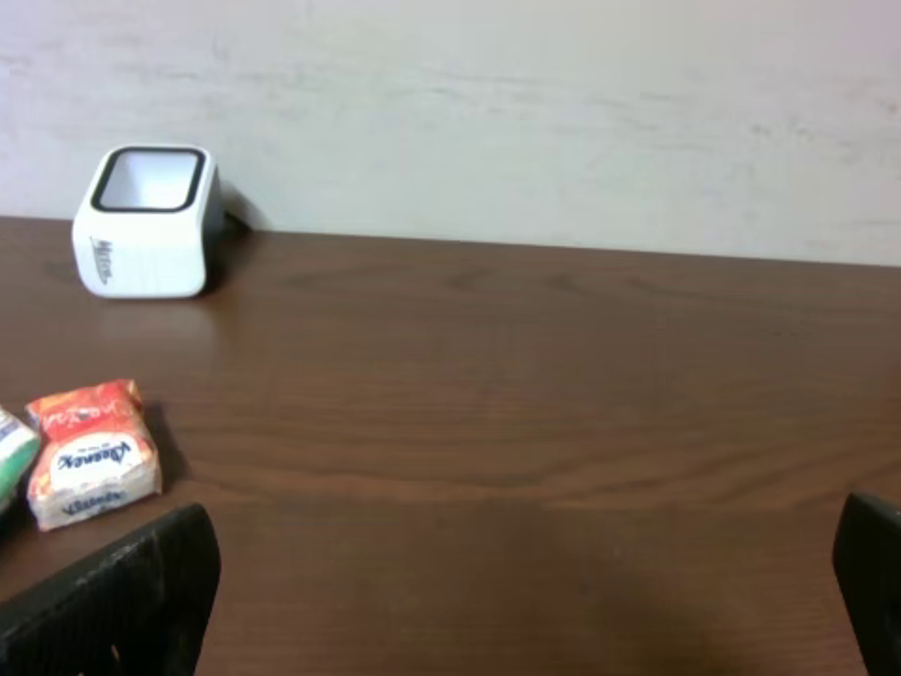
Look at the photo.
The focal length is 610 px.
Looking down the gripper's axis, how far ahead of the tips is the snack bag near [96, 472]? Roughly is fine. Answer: The approach depth from the fingertips to the snack bag near [96, 472] is about 15 cm.
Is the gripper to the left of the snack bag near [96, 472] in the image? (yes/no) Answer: no
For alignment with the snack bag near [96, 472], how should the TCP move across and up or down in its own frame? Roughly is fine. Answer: The sideways and vertical offset from the gripper's axis to the snack bag near [96, 472] is 19 cm to the left and 10 cm down.
